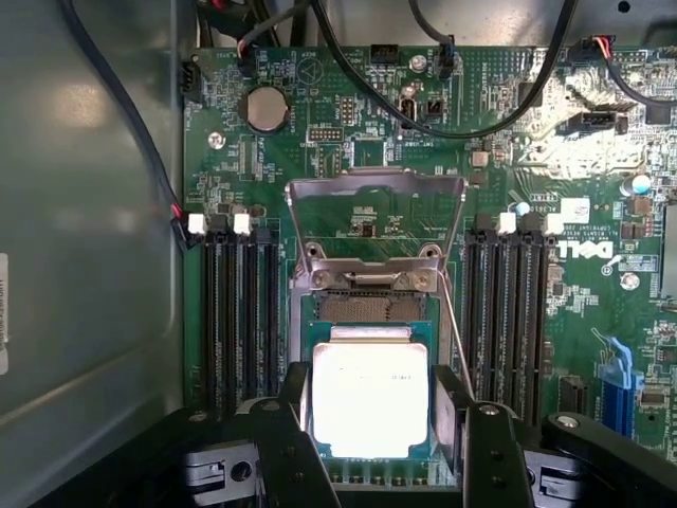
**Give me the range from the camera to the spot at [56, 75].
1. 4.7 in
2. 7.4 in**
1. 4.7 in

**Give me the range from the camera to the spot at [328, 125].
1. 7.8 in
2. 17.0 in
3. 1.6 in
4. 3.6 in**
1. 7.8 in

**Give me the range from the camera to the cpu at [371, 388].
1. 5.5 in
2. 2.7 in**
1. 5.5 in

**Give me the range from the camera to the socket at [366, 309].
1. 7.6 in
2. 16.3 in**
1. 7.6 in

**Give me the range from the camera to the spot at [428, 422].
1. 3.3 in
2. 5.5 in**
2. 5.5 in

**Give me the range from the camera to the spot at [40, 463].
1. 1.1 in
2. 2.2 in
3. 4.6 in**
3. 4.6 in

